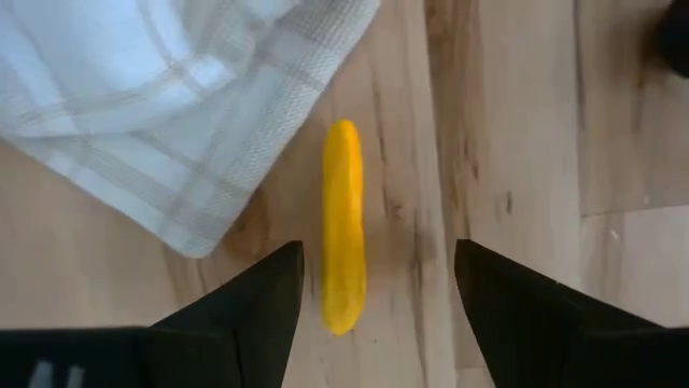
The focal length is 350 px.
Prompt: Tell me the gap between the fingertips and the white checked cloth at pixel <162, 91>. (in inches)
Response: about 3.1 in

